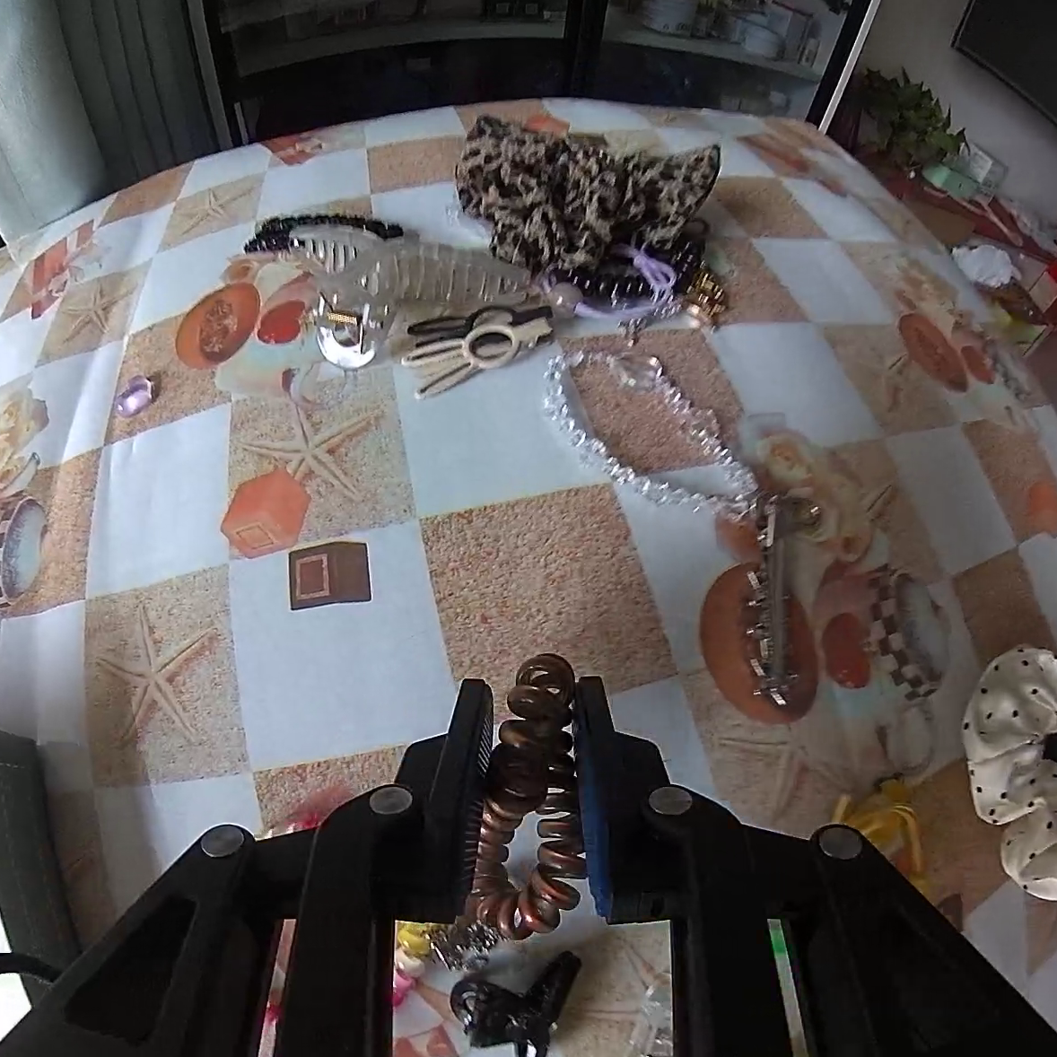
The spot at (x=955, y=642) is 0.0 cm above the table.
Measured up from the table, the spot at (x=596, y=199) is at 4.0 cm.
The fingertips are 2.2 cm off the table.
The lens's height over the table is 15.6 cm.
